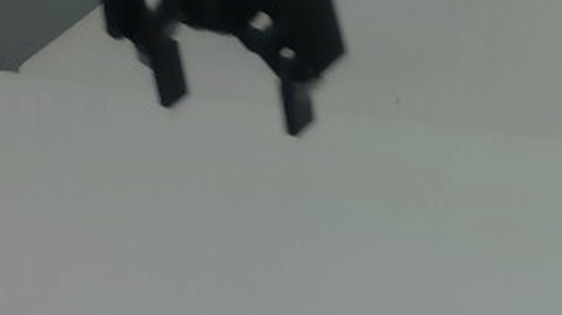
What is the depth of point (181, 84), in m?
0.865
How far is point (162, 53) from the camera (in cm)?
84.4
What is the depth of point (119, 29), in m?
0.839
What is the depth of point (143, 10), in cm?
85.0
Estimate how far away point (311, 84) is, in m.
0.805
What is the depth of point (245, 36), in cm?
78.2
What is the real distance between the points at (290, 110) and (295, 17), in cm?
6.4
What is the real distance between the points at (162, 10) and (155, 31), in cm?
1.8
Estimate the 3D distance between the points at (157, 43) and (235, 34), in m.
0.066
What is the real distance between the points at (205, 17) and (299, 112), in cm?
7.4
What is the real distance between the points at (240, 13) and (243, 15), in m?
0.002
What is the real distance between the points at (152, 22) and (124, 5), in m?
0.027
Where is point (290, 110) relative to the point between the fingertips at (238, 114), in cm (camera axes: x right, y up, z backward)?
3.3, 0.0, 4.1
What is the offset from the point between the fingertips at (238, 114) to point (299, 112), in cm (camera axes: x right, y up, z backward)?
3.8, -0.1, 3.8
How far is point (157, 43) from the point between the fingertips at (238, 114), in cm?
6.3
